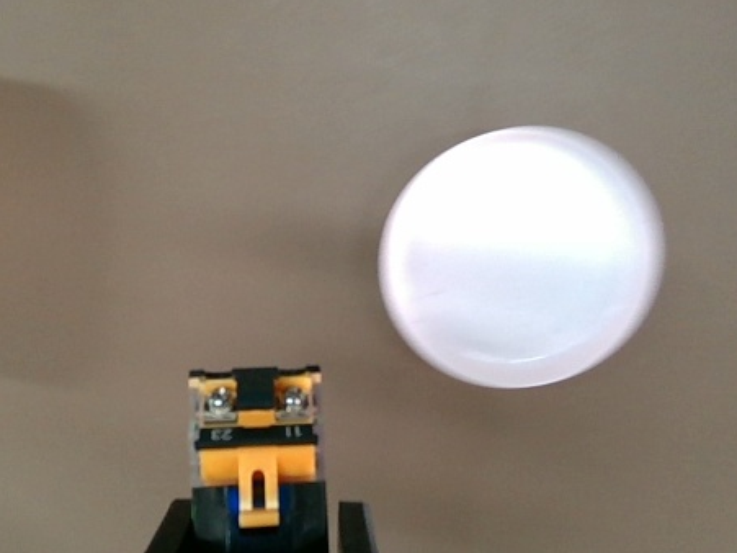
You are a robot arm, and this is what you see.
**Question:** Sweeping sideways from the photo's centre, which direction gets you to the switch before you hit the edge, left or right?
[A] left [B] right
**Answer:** A

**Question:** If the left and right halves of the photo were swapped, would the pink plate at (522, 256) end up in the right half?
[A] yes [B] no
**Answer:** B

